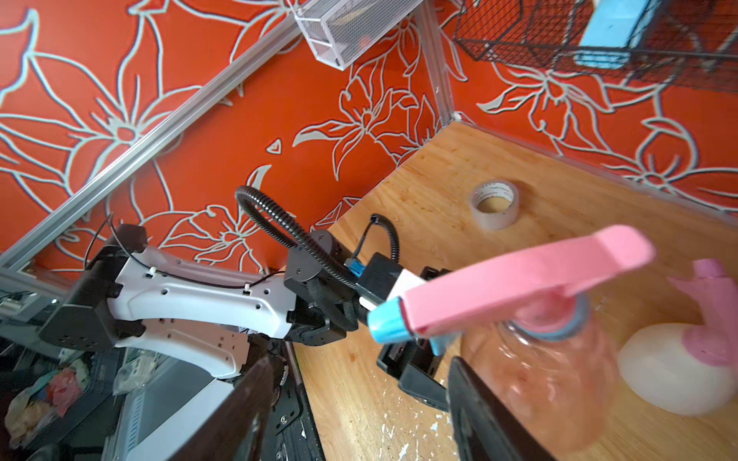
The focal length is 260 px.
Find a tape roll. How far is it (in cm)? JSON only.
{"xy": [498, 188], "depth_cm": 55.3}
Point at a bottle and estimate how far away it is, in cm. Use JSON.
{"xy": [667, 348], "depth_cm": 26.2}
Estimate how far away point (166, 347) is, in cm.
35.2
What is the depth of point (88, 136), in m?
0.484
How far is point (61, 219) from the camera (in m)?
0.516
